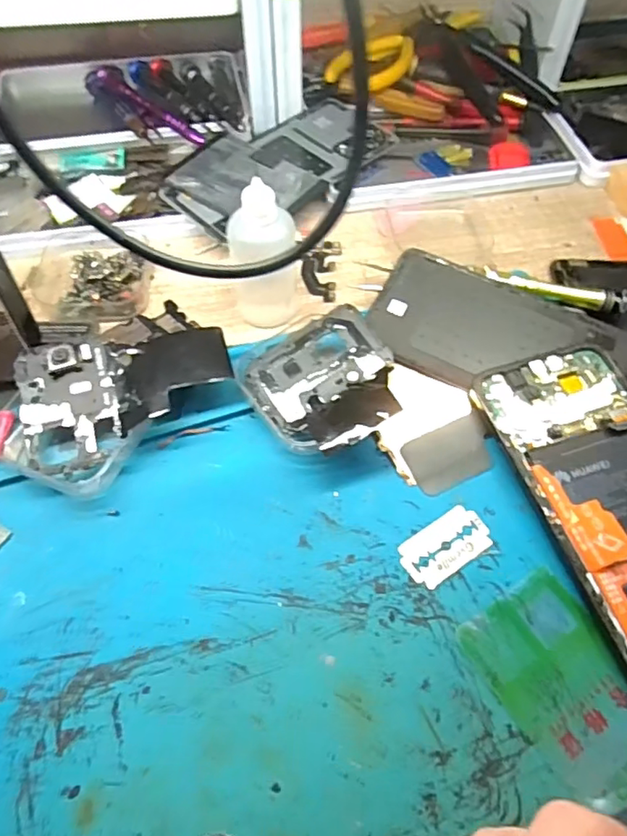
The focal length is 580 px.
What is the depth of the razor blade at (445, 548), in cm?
25.8
